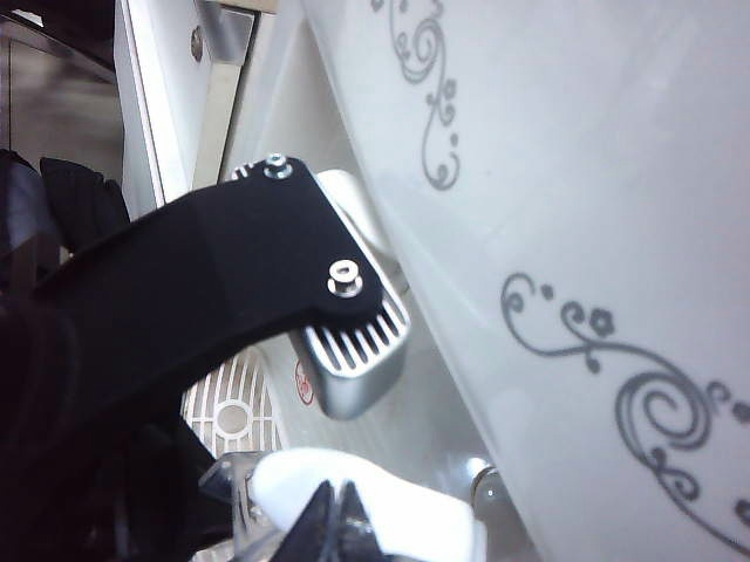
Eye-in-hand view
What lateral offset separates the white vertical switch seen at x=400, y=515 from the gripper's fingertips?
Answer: right 0.012 metres
